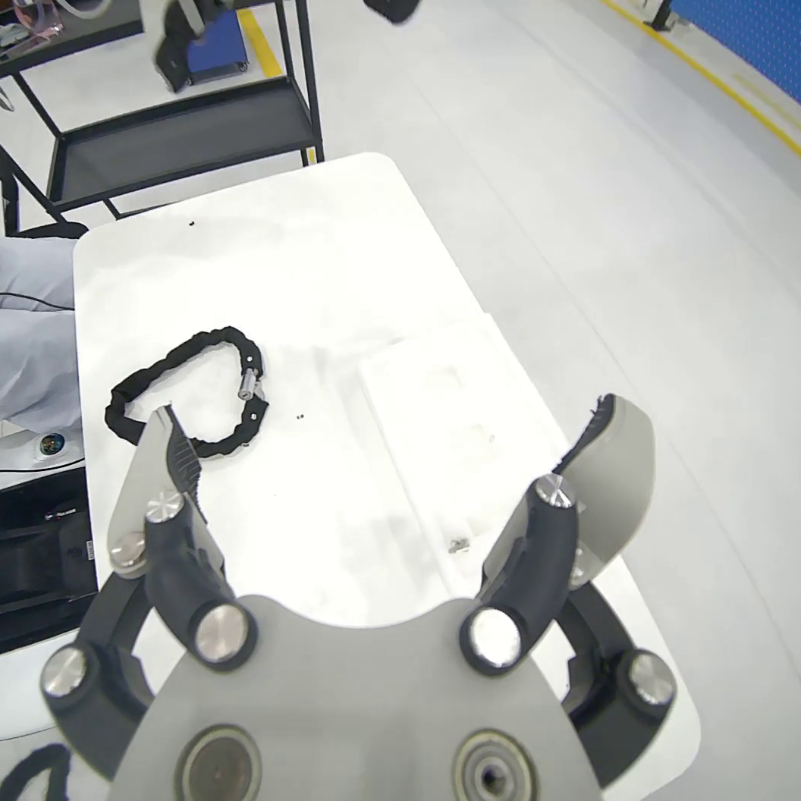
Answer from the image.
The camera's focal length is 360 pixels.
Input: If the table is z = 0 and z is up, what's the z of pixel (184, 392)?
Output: 0.0 centimeters
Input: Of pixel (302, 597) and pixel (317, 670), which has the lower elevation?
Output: pixel (302, 597)
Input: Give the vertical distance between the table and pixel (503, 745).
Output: 41.0 centimeters
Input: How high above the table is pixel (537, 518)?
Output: 39.1 centimeters
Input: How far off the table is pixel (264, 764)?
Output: 41.1 centimeters
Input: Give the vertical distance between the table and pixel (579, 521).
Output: 39.0 centimeters
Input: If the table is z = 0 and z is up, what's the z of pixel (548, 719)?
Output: 40.8 centimeters
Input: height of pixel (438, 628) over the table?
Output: 40.0 centimeters
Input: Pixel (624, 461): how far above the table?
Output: 38.9 centimeters
